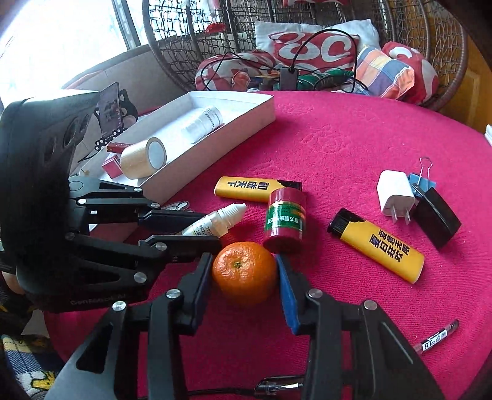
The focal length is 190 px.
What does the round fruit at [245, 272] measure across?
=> About 3.5 cm.
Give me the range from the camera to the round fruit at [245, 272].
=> About 9.7 cm.
